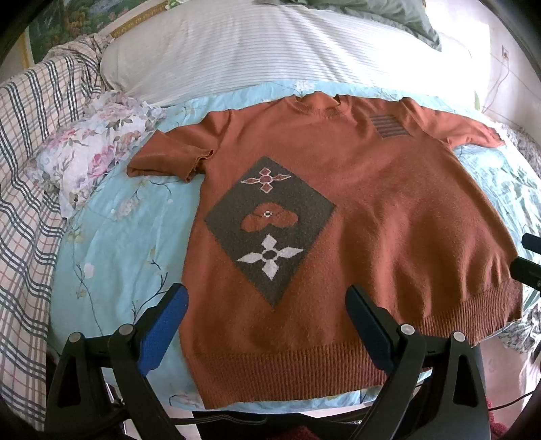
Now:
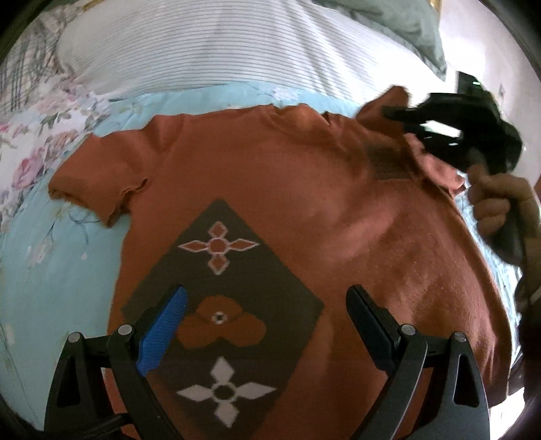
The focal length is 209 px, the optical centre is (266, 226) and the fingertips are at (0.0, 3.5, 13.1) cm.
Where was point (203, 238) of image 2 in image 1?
[255, 176]
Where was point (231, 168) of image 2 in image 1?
[270, 139]
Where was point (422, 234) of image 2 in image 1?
[415, 168]
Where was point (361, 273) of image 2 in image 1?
[364, 190]
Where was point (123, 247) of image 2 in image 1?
[200, 190]
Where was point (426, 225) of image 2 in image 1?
[419, 162]
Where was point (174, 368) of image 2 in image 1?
[236, 245]
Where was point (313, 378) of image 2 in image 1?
[330, 245]
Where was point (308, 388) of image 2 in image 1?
[326, 251]
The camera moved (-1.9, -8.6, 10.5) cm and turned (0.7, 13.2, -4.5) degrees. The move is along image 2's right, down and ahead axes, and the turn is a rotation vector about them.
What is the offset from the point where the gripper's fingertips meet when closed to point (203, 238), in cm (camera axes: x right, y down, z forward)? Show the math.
In image 1: (255, 176)
Lens distortion: small
Corrected for the turn = (255, 176) rotated by (-0.7, -13.2, 4.5) degrees = (209, 174)
Parallax in y = 174 - 238 = -64 px
Pixels from centre = 174 - 226 = -52 px
Depth = (focal length * move down - pixels from centre * move ahead) / parallax = (209 * (-8.6) - (-52) * 10.5) / (-64) = (-1797.4 - (-546)) / (-64) = -1251.4 / (-64) = 19.6 cm
Right of the camera ≈ -6.1 cm
Down from the camera ≈ 1.1 cm
Offset = (right, down, depth) - fingertips = (-6.1, 1.1, 19.6) - (0.0, 3.5, 13.1) = (-6.1, -2.4, 6.5) cm
If I closed now, would that point be between the fingertips? no
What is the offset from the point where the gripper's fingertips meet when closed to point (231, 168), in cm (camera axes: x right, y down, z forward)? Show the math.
In image 1: (270, 139)
Lens distortion: too large to triangulate
Depth by eye ≈ 25.9 cm
Right of the camera ≈ -4.5 cm
Down from the camera ≈ -7.4 cm
Offset = (right, down, depth) - fingertips = (-4.5, -7.4, 25.9) - (0.0, 3.5, 13.1) = (-4.5, -10.9, 12.8) cm
If I closed now, would that point be between the fingertips? no
